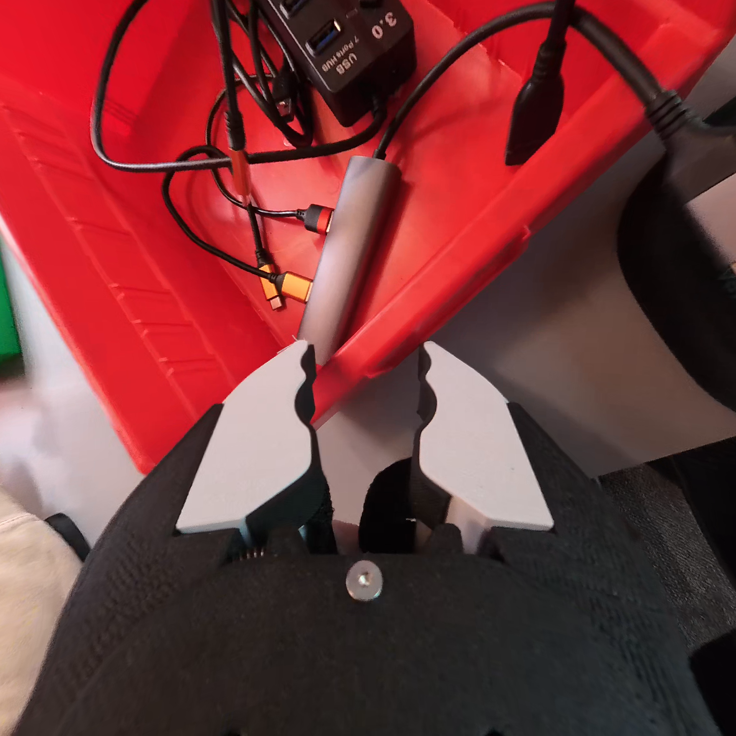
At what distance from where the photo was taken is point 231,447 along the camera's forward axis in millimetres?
78

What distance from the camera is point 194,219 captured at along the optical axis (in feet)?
0.726

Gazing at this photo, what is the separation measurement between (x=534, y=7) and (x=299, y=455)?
0.512 ft

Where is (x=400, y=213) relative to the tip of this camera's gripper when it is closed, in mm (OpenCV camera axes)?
(18, -73, 21)

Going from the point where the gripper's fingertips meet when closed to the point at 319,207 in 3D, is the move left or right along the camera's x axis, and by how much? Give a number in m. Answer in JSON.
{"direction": "left", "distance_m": 0.026}

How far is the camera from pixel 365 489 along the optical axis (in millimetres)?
190

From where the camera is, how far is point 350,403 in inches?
7.44

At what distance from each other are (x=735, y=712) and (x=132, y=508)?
27.8cm

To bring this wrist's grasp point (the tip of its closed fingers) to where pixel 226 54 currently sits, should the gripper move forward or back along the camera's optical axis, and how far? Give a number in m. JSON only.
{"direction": "back", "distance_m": 0.026}

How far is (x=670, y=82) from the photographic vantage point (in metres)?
0.084

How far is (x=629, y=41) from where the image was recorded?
9.3cm

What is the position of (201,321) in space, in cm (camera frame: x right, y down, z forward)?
(-9.2, -2.6, 17.0)

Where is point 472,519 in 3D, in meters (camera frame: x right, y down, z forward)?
(0.021, 0.031, 0.063)

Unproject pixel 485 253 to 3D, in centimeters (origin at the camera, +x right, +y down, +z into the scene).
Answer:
(4.0, -3.9, 10.6)

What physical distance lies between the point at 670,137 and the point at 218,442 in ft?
0.464

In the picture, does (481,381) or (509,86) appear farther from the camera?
(509,86)

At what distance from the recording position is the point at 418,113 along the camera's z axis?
157mm

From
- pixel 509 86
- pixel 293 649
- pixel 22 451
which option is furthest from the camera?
pixel 22 451

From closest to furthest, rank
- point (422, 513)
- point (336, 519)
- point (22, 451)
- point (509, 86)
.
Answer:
point (422, 513) → point (509, 86) → point (336, 519) → point (22, 451)

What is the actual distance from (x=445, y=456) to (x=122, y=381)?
0.416 ft

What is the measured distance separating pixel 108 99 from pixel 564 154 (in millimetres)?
299

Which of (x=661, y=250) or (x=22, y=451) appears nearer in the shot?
(x=661, y=250)

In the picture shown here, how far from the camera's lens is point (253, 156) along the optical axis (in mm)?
147

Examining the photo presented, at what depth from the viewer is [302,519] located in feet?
0.244

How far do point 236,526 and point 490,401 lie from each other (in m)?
0.073

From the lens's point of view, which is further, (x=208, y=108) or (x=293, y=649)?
(x=208, y=108)

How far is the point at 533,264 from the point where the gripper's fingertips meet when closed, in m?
0.088
